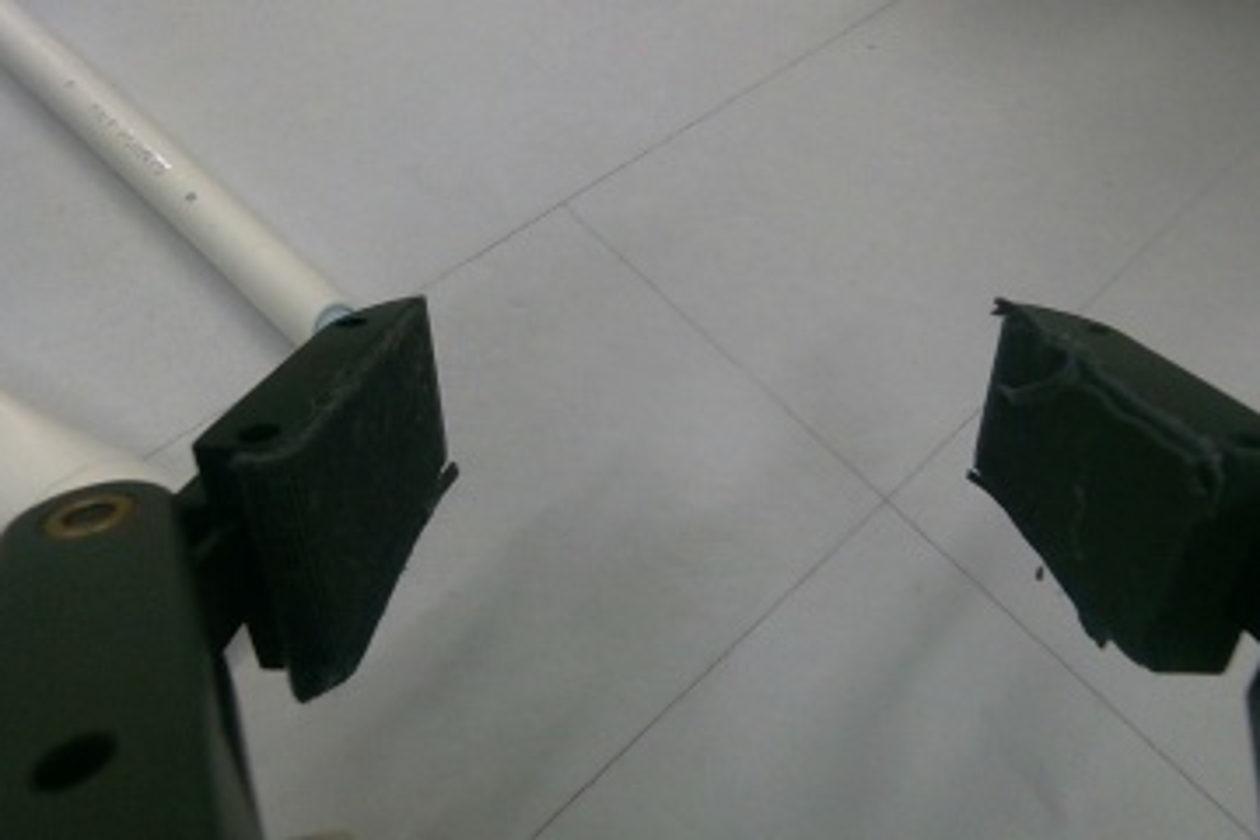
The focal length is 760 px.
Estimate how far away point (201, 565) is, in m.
0.069
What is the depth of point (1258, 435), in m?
0.067
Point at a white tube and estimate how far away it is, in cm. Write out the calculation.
Position in the image: (299, 299)
Opposite edges: (130, 181), (169, 141)
Span in pixels = √((169 - 130)² + (181 - 141)²) = 56 px
Real span ≈ 1.1 cm
Depth = focal length × real span / span in pixels = 760 × 1.1 / 56 = 14.9 cm
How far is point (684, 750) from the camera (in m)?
0.114
